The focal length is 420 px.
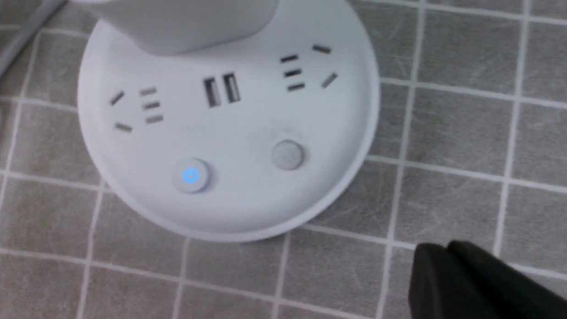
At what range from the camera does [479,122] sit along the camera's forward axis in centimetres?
19.4

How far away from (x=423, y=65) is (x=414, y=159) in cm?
4.5

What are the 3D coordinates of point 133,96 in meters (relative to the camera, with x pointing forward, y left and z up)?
(0.181, 0.065, 0.027)

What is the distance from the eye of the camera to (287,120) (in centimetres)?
17.4

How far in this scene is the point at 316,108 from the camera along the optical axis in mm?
173

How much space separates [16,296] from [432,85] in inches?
8.92

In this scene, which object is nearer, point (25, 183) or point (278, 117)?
point (278, 117)

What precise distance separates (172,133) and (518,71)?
0.160 metres

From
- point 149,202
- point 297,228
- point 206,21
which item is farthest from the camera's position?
point 297,228

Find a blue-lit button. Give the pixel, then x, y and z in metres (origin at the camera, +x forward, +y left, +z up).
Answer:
[190,176], at (0.174, 0.038, -0.007)

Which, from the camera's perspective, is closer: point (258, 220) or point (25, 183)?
point (258, 220)

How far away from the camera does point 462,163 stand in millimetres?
193

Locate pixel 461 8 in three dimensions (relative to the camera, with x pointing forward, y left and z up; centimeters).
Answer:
(19.8, -8.4, 7.1)

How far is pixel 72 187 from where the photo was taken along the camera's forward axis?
208 millimetres

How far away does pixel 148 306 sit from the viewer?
0.202 metres

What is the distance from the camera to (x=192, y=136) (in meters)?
0.177

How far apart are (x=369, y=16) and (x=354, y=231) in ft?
0.338

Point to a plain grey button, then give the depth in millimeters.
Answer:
(287, 154), 172 millimeters

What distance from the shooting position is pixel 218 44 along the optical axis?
0.179 meters
